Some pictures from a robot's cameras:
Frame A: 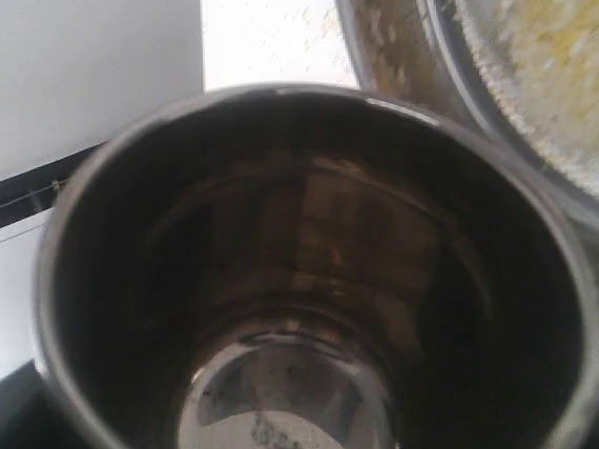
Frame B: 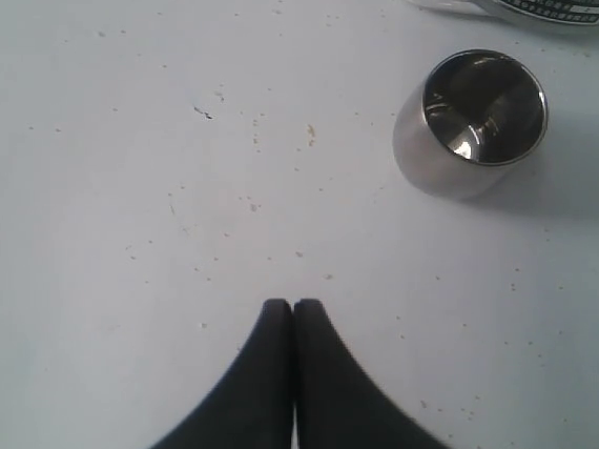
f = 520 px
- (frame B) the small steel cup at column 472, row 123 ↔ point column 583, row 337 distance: 0.145 meters
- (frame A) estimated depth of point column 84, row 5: 0.583 meters
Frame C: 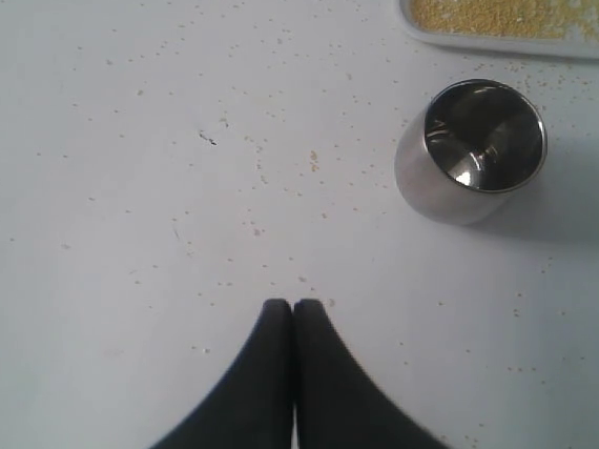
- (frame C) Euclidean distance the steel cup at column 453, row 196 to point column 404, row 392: 0.119 meters
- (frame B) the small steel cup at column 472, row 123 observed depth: 0.335 meters
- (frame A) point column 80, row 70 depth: 0.666 meters
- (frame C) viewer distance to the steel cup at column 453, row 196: 0.281 meters
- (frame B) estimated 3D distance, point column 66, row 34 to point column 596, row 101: 0.366 meters
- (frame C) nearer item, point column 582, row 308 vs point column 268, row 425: Point column 268, row 425
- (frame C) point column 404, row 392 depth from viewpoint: 0.310 meters
